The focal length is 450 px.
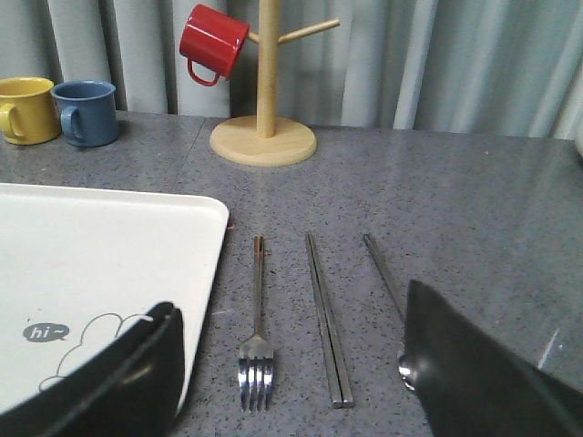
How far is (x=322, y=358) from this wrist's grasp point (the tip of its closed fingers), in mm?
226

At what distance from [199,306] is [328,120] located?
44.0cm

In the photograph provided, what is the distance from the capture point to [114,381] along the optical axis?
0.078 meters

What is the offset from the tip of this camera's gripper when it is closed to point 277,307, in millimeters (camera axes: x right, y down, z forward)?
(-12, 49, 250)

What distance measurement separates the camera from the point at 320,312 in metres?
0.360

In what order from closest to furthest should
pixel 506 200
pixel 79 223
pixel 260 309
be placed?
pixel 260 309
pixel 79 223
pixel 506 200

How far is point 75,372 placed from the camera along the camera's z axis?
0.081 metres

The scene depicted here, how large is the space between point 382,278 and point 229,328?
146 millimetres

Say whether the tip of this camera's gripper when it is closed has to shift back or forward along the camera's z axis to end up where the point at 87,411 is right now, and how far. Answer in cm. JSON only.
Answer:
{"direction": "back", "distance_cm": 4.8}

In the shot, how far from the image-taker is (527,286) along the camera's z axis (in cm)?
40.8

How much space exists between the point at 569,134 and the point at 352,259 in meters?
0.497

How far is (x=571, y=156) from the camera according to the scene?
65.8 centimetres

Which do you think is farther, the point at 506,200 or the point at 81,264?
the point at 506,200

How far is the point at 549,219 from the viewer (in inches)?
19.91

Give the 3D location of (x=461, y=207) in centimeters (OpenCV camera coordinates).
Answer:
(19.8, -0.1, 51.7)

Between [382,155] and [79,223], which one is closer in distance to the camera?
[79,223]

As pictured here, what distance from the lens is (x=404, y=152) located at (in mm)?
634

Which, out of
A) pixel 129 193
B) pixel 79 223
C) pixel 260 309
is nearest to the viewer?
pixel 260 309

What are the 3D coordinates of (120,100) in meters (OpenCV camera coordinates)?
(-0.263, -0.168, 0.706)

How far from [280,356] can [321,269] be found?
0.344ft

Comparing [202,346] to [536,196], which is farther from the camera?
[536,196]

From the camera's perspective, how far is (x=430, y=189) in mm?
547

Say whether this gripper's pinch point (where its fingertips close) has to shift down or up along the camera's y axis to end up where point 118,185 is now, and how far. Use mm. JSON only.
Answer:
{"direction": "up", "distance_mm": 58}

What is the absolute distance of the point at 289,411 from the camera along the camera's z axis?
0.954 ft

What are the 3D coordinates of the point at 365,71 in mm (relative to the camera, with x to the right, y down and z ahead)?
(113, -200, 661)

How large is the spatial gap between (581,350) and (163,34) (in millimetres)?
635

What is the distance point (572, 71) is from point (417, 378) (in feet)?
2.350
